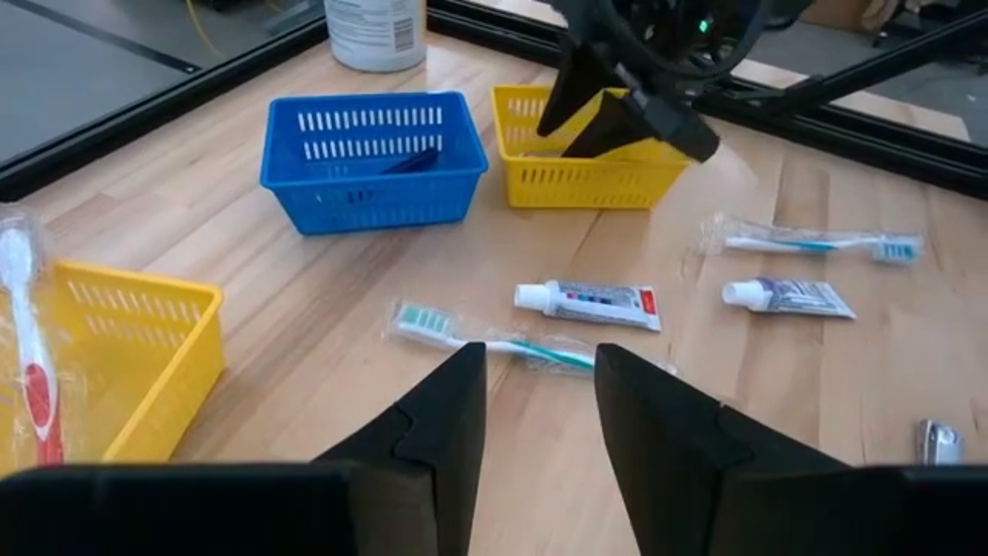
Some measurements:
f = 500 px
**Question:** Relative to my fingertips, how far to the side is the toothbrush at pixel <19, 257>?
**Answer:** Best guess: 24.7cm to the left.

**Question:** How far does the small white toothpaste tube at pixel <567, 300> sit to either side of the jaws?
**Answer:** 3.4cm to the right.

**Question:** The red label at pixel <646, 294> sideways from the fingers: how far?
**Answer:** For the red label at pixel <646, 294>: 9.4cm to the right.

**Question:** Tool tip moves 28cm along its heading. Still short of the toothbrush at pixel <19, 257> afterwards?
**Answer:** No

**Question:** How far must I push the gripper forward so the fingertips line up with the small white toothpaste tube at pixel <567, 300>?
**Answer:** About 20.8cm.

**Question:** Approach-axis distance from fingertips to the red label at pixel <646, 294>, please.
**Answer:** 23.4cm or so.

